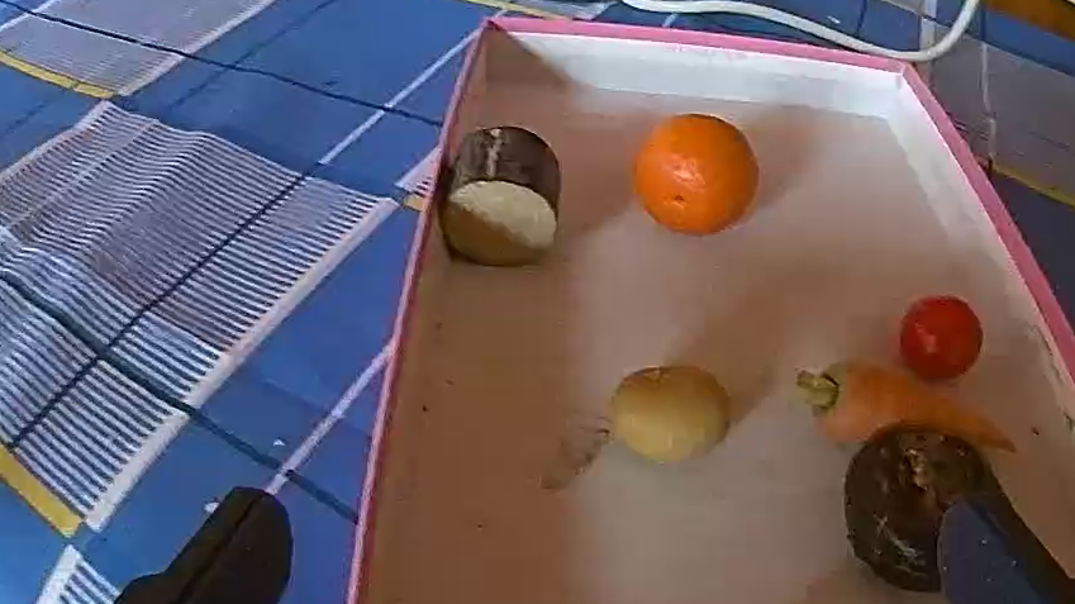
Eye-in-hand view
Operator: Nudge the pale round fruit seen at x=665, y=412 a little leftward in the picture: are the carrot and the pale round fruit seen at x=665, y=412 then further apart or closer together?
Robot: further apart
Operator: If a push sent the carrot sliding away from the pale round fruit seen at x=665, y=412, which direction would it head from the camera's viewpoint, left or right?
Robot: right
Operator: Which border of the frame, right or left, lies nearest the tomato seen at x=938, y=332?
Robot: right
